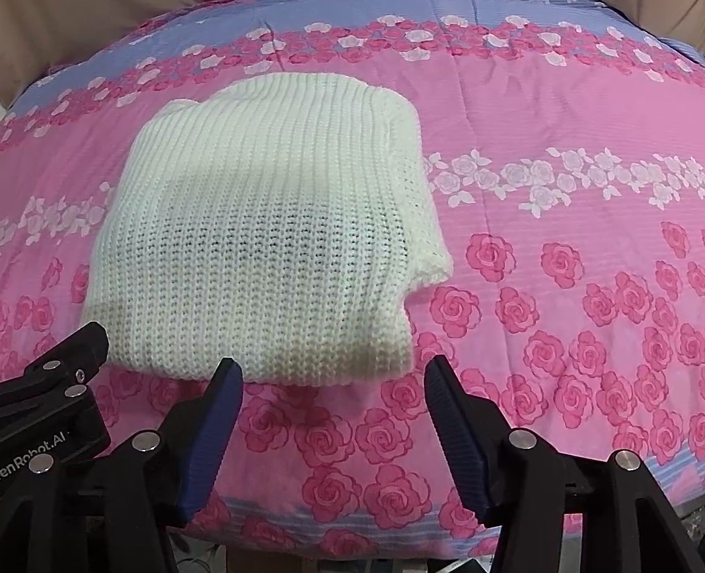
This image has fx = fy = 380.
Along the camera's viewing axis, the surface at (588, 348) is 22.2 centimetres out.
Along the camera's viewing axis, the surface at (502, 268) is 25.5 centimetres out.
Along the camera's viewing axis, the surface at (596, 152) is 30.0 centimetres out.
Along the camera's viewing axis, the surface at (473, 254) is 26.2 centimetres out.
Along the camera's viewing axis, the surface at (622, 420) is 19.5 centimetres out.
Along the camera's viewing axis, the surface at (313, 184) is 21.0 centimetres out.
